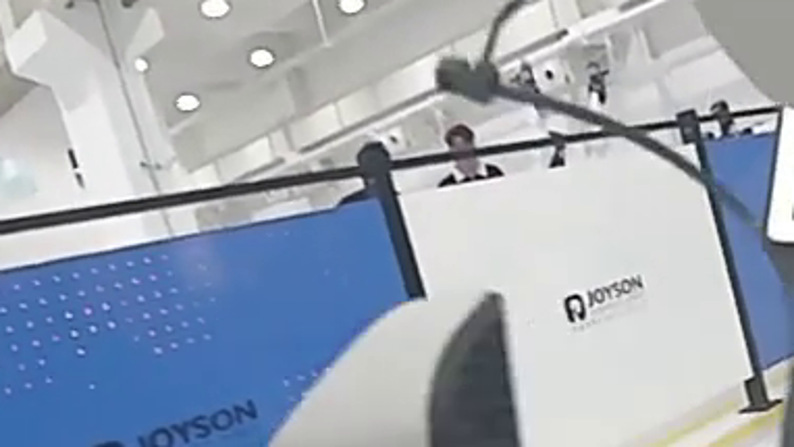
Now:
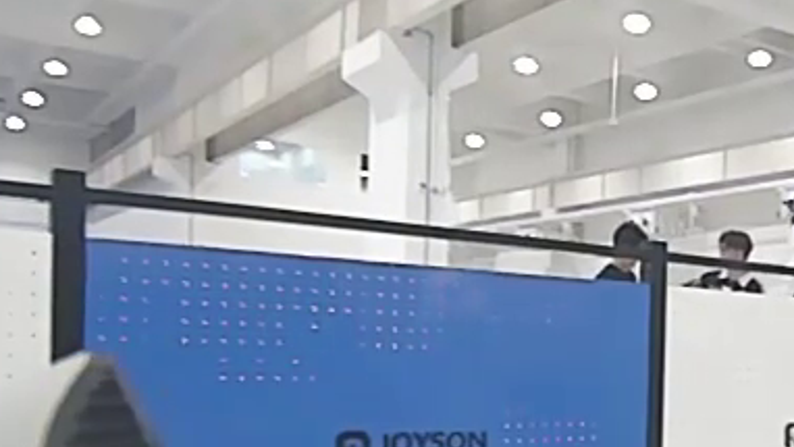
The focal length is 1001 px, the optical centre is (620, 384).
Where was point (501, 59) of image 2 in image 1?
[185, 7]
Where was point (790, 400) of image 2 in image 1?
[562, 273]
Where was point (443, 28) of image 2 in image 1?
out of view
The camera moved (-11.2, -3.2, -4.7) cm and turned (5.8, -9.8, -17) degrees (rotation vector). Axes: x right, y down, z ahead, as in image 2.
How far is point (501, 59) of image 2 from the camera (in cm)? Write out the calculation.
Same point in image 1: (185, 7)
Lens distortion: too large to triangulate
Depth by eye: about 726.5 cm
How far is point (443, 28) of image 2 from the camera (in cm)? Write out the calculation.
Same point in image 1: out of view, so can't triangulate
Depth by eye: about 691.4 cm
